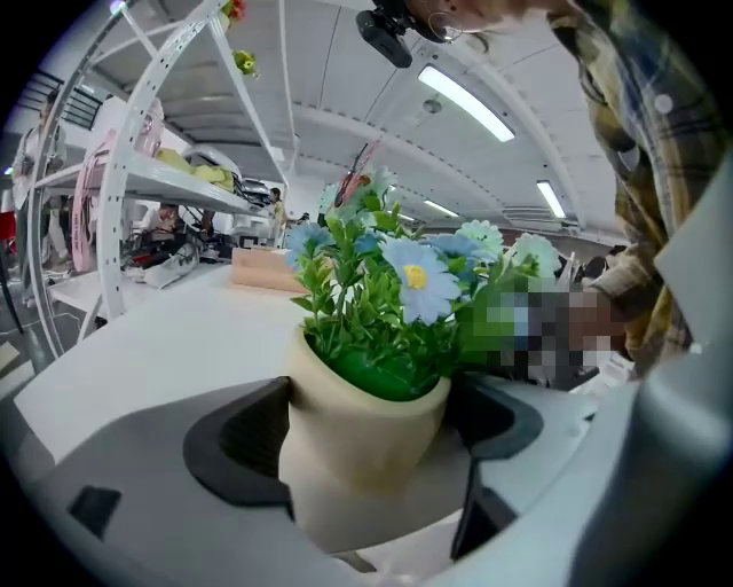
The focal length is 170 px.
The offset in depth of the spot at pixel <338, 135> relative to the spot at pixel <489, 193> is -0.64 m.
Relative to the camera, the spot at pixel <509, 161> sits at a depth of 1.92 m.
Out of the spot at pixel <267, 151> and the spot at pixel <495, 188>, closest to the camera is the spot at pixel <267, 151>.
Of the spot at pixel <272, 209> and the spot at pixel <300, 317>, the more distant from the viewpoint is the spot at pixel <272, 209>.
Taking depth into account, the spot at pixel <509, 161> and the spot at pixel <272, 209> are 3.44 m apart.
